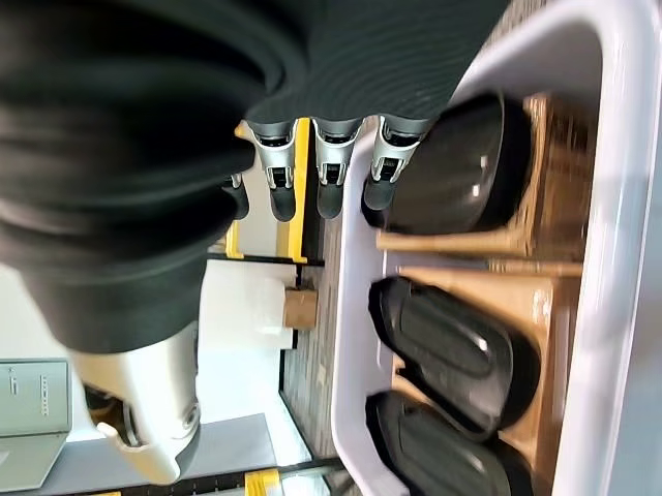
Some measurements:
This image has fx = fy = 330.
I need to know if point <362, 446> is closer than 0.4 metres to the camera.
nope

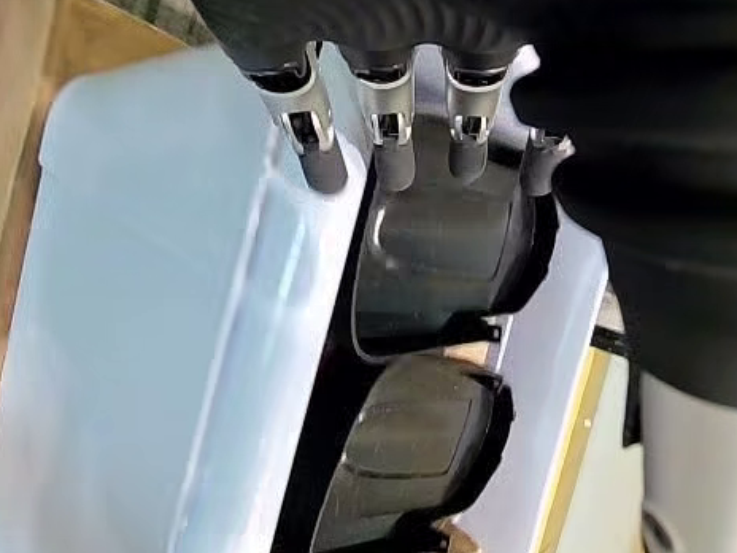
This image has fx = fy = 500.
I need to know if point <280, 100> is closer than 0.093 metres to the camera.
nope

